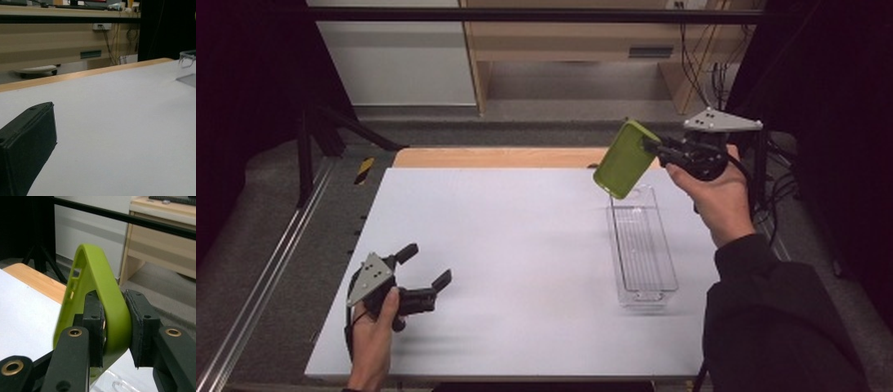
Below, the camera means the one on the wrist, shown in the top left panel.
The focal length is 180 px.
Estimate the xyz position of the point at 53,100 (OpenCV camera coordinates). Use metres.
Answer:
(-0.084, 0.004, 0.353)

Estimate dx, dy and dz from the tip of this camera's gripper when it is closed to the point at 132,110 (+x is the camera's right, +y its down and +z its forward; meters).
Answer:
(0.041, 0.016, 0.207)

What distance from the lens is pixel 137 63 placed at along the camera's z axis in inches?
25.60

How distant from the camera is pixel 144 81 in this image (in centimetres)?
44.8

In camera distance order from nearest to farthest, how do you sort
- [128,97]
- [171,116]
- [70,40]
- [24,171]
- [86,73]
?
[24,171], [171,116], [128,97], [86,73], [70,40]

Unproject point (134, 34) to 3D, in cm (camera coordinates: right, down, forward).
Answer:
(36.3, -62.9, 173.0)

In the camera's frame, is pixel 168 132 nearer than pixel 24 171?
No

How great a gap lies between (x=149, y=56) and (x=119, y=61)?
37.5 cm

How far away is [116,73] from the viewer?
49.6 centimetres

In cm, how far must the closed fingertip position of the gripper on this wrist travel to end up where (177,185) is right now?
12.8

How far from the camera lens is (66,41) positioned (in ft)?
4.785

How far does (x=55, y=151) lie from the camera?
0.760ft

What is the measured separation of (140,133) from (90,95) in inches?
5.80

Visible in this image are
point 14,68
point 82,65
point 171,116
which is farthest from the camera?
point 82,65

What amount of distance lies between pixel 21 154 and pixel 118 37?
171.1 cm

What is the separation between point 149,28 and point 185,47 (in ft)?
1.300

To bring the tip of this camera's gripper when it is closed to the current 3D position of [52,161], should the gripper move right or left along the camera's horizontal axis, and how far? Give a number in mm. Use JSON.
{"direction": "left", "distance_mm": 76}

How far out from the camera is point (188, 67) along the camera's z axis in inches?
16.43

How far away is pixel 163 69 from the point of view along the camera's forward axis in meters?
0.537

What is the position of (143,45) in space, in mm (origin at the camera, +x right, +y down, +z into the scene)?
(406, -471, 1547)

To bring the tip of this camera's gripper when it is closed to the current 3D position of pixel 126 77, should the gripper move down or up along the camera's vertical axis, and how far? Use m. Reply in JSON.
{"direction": "up", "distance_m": 0.060}

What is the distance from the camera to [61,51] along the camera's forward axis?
147.6 centimetres

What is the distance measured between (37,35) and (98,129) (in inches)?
49.22

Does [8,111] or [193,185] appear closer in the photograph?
[193,185]

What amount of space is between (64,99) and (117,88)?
4.80 inches

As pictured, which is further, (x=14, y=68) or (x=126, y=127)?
(x=14, y=68)

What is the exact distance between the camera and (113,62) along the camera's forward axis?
5.809ft
